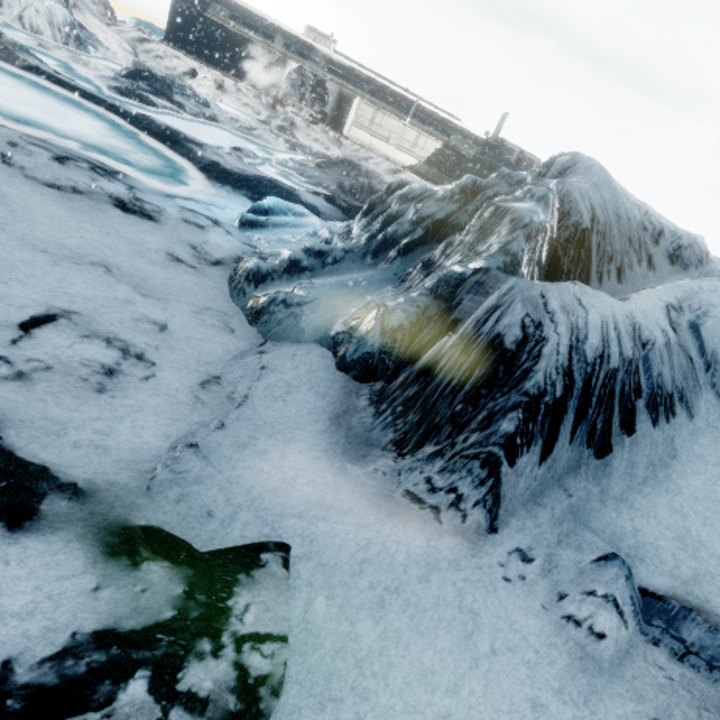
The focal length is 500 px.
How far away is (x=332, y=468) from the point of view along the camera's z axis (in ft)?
19.2

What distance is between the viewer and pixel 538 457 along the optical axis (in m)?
5.02

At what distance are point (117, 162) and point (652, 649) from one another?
16.5 metres

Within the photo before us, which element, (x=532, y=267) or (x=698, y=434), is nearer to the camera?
(x=698, y=434)

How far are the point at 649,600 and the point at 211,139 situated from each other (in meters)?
25.3

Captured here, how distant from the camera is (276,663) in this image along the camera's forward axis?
140 inches

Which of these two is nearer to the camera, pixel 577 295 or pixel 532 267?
pixel 577 295

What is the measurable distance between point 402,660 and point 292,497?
2017 millimetres

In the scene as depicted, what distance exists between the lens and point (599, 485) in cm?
525

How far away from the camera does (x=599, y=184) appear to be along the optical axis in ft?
33.7

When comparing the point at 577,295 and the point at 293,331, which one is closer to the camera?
the point at 577,295

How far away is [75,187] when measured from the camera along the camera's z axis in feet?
36.8

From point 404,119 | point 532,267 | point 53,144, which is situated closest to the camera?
point 532,267

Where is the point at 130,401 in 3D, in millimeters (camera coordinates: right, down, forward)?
(-2771, 525, 6187)

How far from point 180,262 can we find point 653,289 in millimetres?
8633

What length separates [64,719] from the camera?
9.67 ft

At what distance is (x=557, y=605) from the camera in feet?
13.6

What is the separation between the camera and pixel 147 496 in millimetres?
4974

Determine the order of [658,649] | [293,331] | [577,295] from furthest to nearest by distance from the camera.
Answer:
[293,331], [577,295], [658,649]

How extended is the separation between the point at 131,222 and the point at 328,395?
658cm

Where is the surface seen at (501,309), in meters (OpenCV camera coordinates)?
(1.59, -0.55, 5.59)

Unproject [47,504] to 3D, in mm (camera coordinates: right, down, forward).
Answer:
(-2701, 1266, 4385)

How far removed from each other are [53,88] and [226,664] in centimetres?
2147
